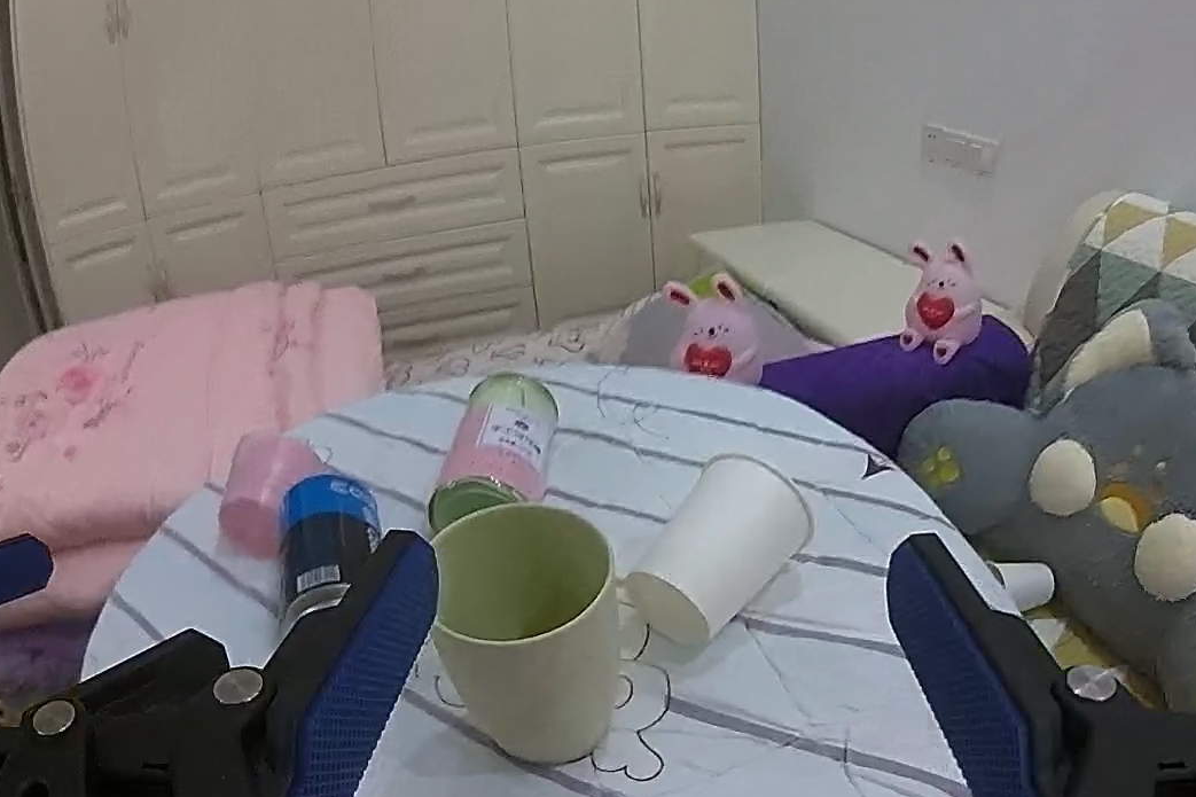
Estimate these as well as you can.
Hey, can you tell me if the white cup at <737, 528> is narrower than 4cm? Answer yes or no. No
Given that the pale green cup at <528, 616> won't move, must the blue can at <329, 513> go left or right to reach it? right
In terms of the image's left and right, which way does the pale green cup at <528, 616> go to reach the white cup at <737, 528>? right
